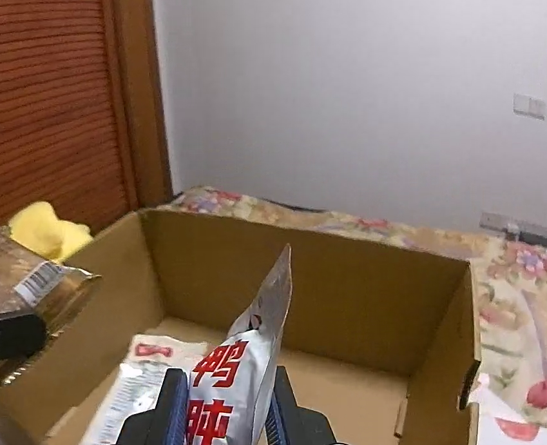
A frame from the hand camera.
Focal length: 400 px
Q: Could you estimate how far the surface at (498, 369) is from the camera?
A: The depth is 68.5cm.
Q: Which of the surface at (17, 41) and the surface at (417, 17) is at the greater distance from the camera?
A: The surface at (417, 17) is the farther one.
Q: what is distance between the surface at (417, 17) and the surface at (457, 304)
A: Roughly 175.4cm.
